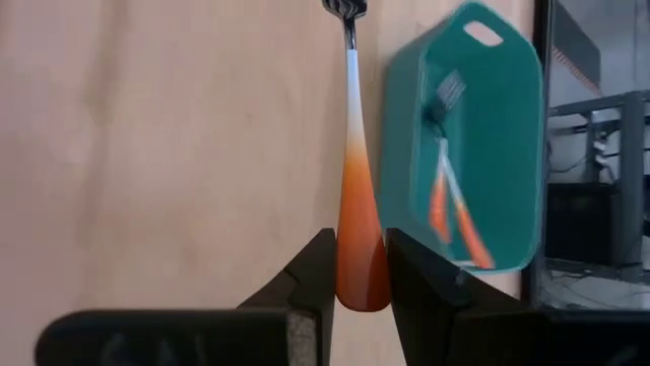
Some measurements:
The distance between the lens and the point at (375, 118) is 29 centimetres.
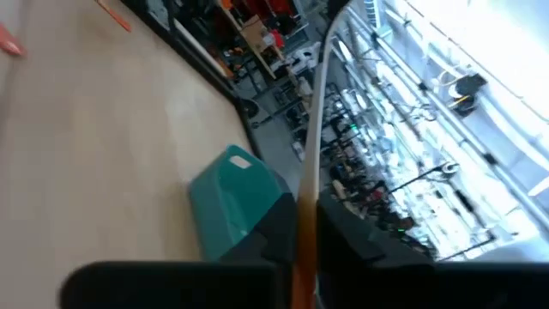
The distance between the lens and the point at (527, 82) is 284 centimetres.
